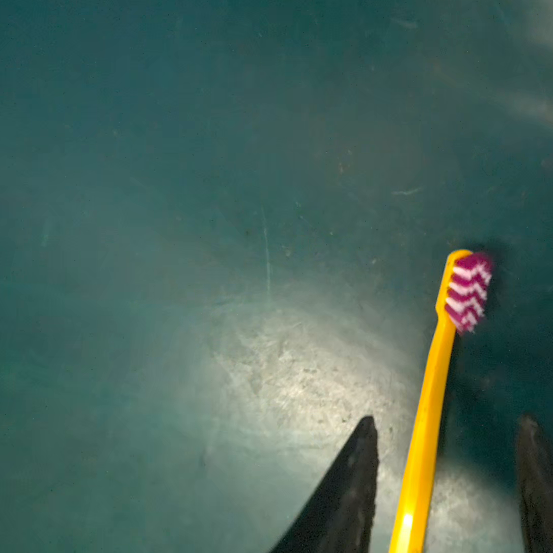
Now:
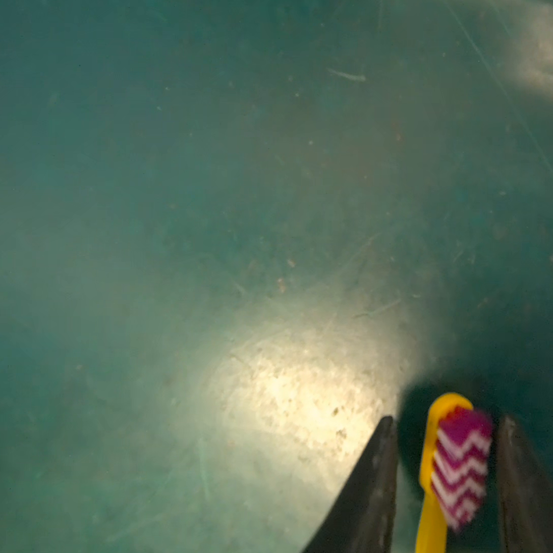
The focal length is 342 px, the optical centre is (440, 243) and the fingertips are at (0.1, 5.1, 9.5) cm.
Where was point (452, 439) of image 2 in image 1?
[464, 267]
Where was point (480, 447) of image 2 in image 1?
[483, 277]
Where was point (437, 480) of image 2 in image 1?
[450, 300]
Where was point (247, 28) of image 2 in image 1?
out of view
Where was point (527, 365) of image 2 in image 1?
[519, 235]
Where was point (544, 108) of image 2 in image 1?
[547, 57]
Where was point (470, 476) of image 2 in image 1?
[474, 296]
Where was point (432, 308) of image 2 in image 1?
[452, 191]
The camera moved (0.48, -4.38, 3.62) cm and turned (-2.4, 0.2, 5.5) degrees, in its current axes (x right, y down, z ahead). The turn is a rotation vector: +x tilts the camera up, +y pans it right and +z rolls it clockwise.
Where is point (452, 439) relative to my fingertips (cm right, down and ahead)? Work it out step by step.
In image 1: (464, 267)
Lens distortion: small
With the camera's turn undone = (464, 267) rotated by (2.4, -0.2, -5.5) degrees = (464, 250)
Parallax in y = 250 - 439 = -189 px
Pixels from centre = 250 - 243 = 7 px
Depth = (focal length × move down - pixels from centre × move ahead) / parallax = (342 × (-4.38) - 7 × 3.62) / (-189) = (-1497.96 - 25.34) / (-189) = -1523.3 / (-189) = 8.1 cm
Right of the camera ≈ 0.3 cm
Down from the camera ≈ 4.3 cm
Offset = (right, down, depth) - fingertips = (0.3, 4.3, 8.1) - (0.1, 5.1, 9.5) = (0.2, -0.8, -1.4) cm
Is that point where the fingertips would close? maybe
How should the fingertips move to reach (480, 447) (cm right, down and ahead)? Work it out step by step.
In image 1: (483, 277)
Lens distortion: small
With the camera's turn undone = (483, 277) rotated by (2.4, -0.2, -5.5) degrees = (484, 258)
Parallax in y = 258 - 447 = -189 px
Pixels from centre = 258 - 243 = 15 px
Depth = (focal length × move down - pixels from centre × move ahead) / parallax = (342 × (-4.38) - 15 × 3.62) / (-189) = (-1497.96 - 54.3) / (-189) = -1552.26 / (-189) = 8.2 cm
Right of the camera ≈ 1.0 cm
Down from the camera ≈ 4.6 cm
Offset = (right, down, depth) - fingertips = (1.0, 4.6, 8.2) - (0.1, 5.1, 9.5) = (0.9, -0.5, -1.3) cm
Is that point where the fingertips would close? maybe
